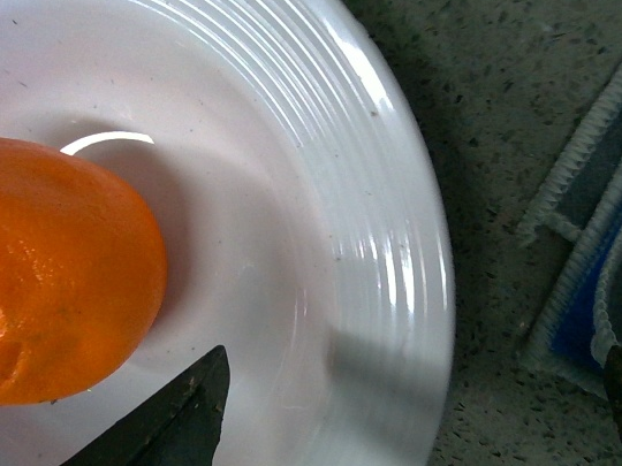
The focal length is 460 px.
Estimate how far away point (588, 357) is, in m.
0.125
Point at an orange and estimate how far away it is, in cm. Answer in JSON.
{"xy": [83, 258], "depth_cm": 10.8}
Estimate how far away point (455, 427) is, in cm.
14.0
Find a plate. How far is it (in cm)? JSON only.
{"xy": [285, 180], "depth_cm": 12.5}
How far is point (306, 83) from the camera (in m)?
0.104
